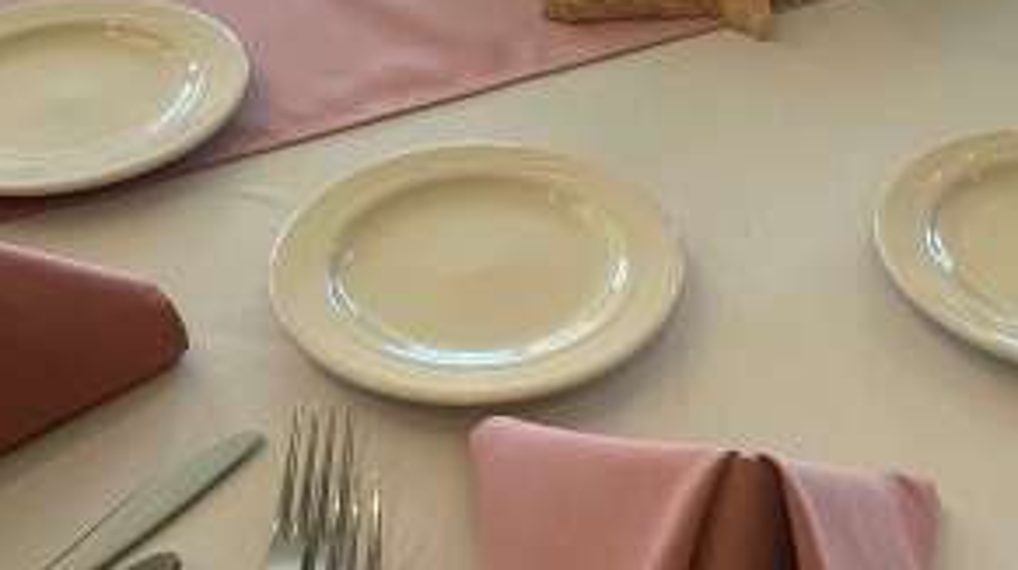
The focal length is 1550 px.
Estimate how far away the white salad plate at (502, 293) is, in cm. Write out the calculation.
Endpoints: (269, 278), (686, 278)
Real size ≈ 17.4 cm
Size in the image = 686 - 269 = 417 px
Distance from the camera = focal length * real size / size in the image = 1550 * 17.4 / 417 = 64.7 cm
